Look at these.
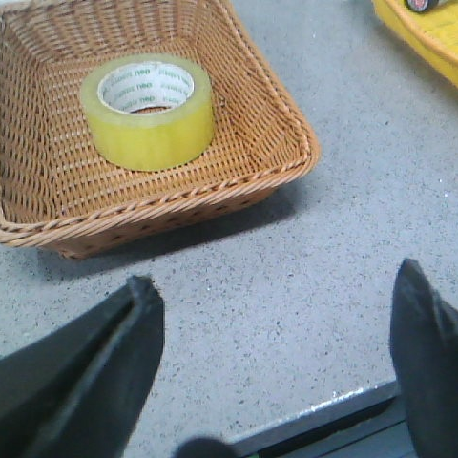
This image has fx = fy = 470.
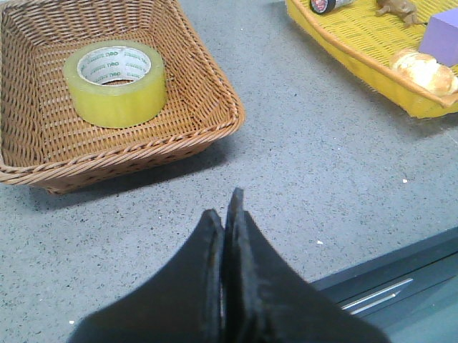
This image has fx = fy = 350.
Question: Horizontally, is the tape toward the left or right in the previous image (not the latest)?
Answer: Left.

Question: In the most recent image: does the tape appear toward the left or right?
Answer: Left.

